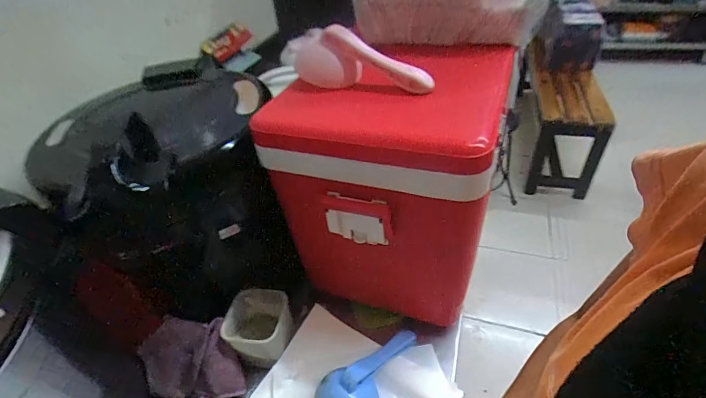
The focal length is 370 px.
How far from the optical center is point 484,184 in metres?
0.417

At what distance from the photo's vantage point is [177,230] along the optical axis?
22.89 inches

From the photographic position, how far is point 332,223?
51.2cm

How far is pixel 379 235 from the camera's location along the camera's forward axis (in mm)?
496

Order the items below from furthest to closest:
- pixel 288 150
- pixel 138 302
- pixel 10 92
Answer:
pixel 10 92 → pixel 138 302 → pixel 288 150

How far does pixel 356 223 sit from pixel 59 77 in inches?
40.81

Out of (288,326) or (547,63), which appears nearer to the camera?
(288,326)

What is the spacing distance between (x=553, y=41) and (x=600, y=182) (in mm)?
739

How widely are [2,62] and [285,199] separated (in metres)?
1.011

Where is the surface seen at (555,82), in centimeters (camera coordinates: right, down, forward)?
(108.2, -62.1, 197.8)

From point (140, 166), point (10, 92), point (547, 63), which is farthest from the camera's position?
point (547, 63)

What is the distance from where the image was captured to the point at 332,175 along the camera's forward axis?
470mm

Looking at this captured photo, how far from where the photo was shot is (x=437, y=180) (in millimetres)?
412

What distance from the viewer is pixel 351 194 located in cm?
47.9

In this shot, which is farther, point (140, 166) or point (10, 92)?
point (10, 92)

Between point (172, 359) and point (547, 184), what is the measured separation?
183.6cm

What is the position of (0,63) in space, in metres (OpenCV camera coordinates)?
(-0.939, -0.360, 0.984)

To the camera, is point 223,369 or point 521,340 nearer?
point 223,369

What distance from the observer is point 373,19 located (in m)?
0.525

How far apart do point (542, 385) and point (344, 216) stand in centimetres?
29.9

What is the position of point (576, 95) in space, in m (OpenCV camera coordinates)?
(1.302, -0.603, 2.151)

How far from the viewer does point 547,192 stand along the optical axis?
6.136 feet

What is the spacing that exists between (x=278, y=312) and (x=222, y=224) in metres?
0.183
